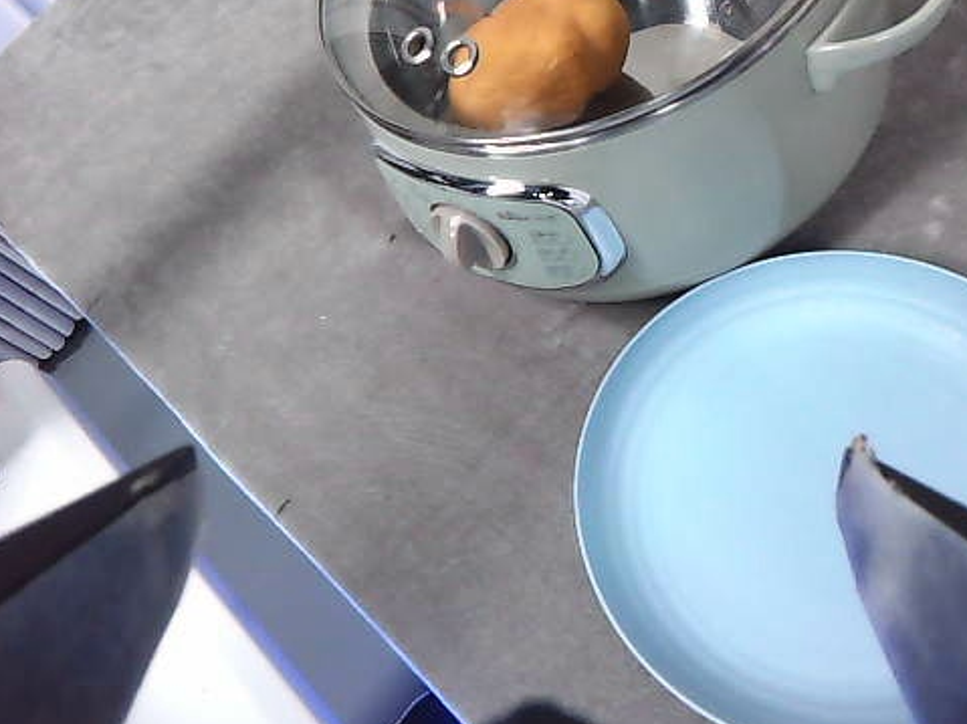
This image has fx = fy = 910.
**Before I do anything, I need to know how wide the knob @ <471, 243> is. Measure in centimetres.**
3.8

**How far does the knob @ <471, 243> lie from the point of view of this shot? Measure in centimetres.**
38.8

